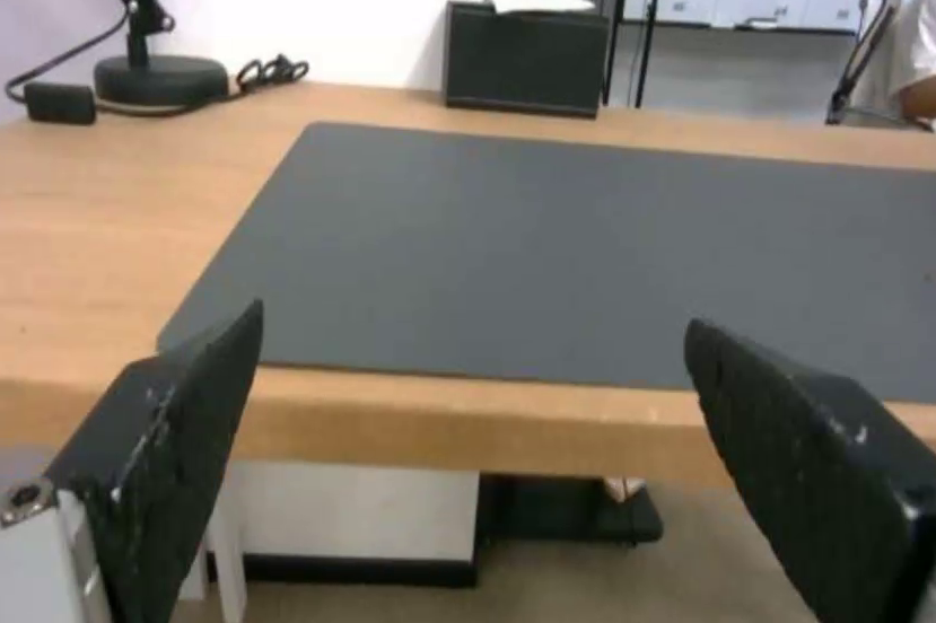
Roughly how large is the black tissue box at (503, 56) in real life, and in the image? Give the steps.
Physical span: about 20.5 cm
Opposite edges: (444, 52), (604, 65)
Span in pixels = sqrt((604 - 444)^2 + (65 - 52)^2) = 161 px
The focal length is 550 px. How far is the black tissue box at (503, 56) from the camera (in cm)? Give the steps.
Distance from the camera = focal length * physical span / span in pixels = 550 * 20.5 / 161 = 70.0 cm
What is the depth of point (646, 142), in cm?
65.0
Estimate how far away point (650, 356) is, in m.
0.265
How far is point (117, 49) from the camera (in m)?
0.749
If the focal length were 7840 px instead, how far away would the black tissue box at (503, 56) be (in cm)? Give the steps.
Distance from the camera = focal length * physical span / span in pixels = 7840 * 20.5 / 161 = 998.3 cm
